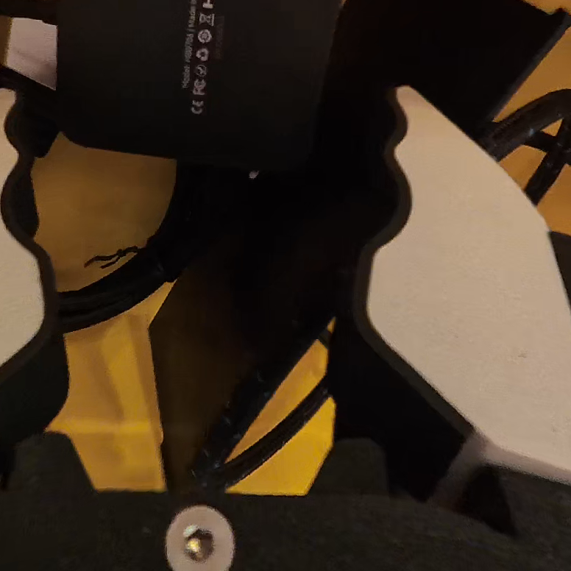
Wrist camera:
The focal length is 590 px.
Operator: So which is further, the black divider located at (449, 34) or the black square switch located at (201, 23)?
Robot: the black divider
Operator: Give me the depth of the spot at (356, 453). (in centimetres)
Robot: 6.7 centimetres
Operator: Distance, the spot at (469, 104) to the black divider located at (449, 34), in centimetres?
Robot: 2.1 centimetres
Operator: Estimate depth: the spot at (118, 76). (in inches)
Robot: 4.7 inches
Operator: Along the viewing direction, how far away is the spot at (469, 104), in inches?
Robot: 5.4 inches
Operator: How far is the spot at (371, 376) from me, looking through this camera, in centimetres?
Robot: 7.7 centimetres
